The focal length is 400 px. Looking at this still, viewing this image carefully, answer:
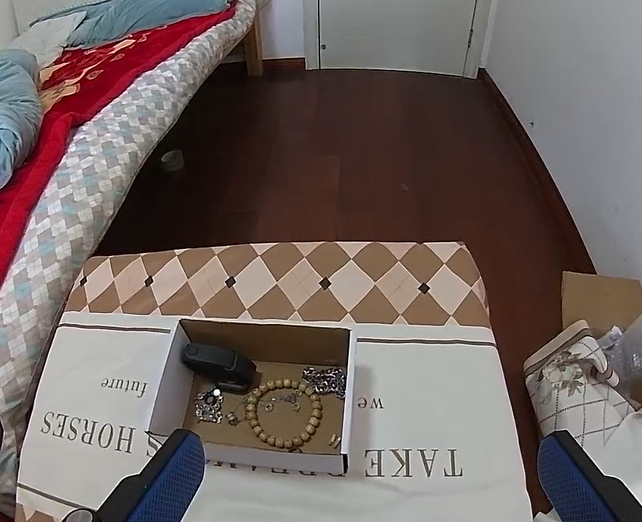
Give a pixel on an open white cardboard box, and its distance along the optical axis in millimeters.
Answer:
[166,382], 346 millimeters

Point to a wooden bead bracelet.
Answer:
(287, 415)

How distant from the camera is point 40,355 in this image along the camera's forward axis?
0.49 metres

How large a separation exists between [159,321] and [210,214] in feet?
2.81

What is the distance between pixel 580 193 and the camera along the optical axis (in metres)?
1.03

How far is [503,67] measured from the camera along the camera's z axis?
1.65 m

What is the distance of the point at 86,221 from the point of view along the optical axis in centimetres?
63.8

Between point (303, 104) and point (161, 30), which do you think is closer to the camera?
point (161, 30)

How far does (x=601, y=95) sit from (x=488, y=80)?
3.622 feet

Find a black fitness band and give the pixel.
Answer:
(217, 362)

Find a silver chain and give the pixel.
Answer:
(328, 379)

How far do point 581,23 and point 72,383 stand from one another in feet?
4.98

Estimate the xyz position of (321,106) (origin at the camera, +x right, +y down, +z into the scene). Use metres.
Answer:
(-0.014, -0.698, 1.731)

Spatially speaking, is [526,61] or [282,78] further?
[282,78]

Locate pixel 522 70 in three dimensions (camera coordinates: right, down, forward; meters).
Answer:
(0.823, -0.858, 1.444)

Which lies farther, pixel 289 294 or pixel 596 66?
pixel 596 66

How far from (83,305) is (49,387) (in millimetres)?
126

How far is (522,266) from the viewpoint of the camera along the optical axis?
1082 mm

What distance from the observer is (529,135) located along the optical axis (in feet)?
4.66

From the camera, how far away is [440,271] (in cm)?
49.5

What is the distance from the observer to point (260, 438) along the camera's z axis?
0.36m
